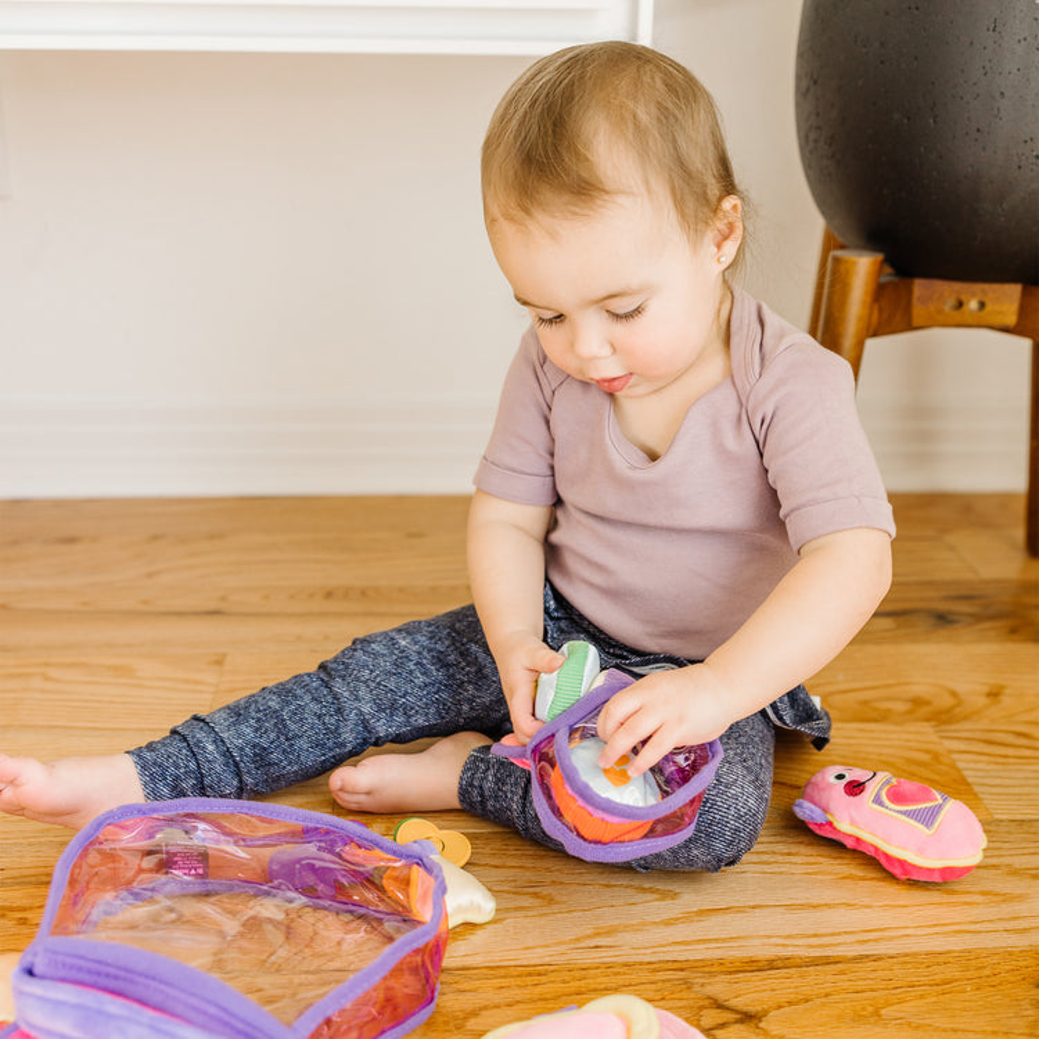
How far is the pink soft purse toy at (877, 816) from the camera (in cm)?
85.7
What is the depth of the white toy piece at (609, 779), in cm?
77.1
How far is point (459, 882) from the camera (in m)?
0.80
